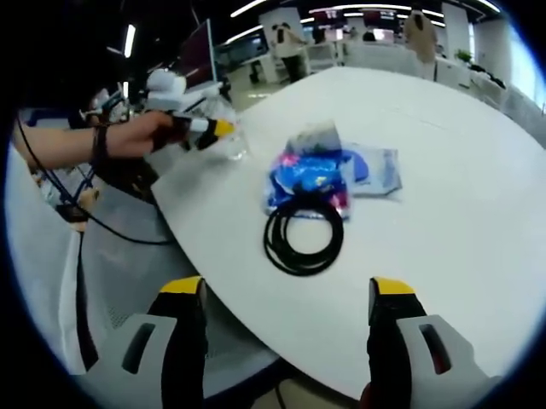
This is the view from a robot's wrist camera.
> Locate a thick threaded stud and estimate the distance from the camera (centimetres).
I'd need a view that shows the thick threaded stud, and this one doesn't.
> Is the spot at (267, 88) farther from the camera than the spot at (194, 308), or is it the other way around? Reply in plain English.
Looks like the spot at (267, 88).
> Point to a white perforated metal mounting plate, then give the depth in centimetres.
I can't spot any white perforated metal mounting plate.
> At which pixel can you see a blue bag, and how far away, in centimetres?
(310, 177), 27cm
